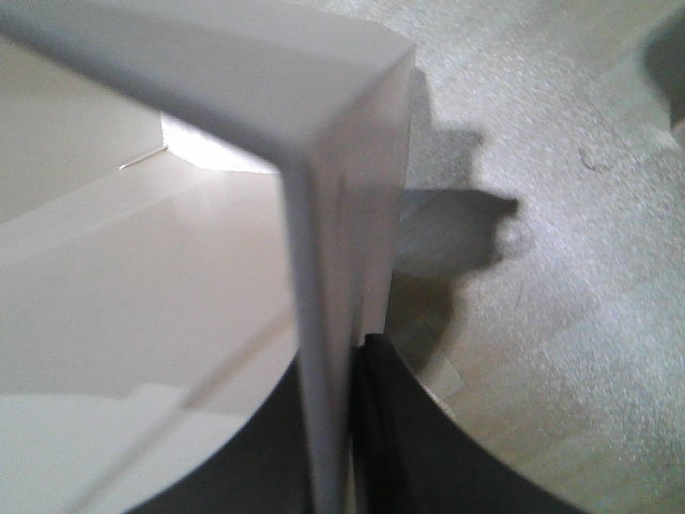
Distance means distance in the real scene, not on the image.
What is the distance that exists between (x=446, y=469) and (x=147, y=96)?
58mm

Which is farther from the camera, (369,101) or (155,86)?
(369,101)

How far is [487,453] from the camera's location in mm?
72

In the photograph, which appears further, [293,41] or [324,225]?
[293,41]

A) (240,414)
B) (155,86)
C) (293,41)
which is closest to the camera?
(155,86)

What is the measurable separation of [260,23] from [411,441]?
0.298 feet

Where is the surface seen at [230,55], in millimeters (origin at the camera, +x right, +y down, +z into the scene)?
(-17, -29, 83)

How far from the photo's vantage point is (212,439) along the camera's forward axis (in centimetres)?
23.3

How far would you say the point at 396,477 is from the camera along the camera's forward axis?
0.065 metres

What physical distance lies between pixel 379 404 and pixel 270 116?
0.049 m

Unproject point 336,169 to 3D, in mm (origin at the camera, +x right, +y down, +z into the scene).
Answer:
(-1, -10, 75)

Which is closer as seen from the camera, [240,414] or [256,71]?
[256,71]

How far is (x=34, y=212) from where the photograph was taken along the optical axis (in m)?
0.410

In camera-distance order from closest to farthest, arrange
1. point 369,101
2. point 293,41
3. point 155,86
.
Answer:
point 155,86, point 369,101, point 293,41

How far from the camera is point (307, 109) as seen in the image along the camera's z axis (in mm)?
69

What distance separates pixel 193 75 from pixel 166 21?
0.92 inches

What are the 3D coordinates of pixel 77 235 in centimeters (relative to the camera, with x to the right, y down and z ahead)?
(-18.8, -0.3, 38.2)

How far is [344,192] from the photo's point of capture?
8.2cm

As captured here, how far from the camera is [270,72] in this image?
0.266ft

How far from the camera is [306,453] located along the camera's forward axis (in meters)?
0.072

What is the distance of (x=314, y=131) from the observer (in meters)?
0.063
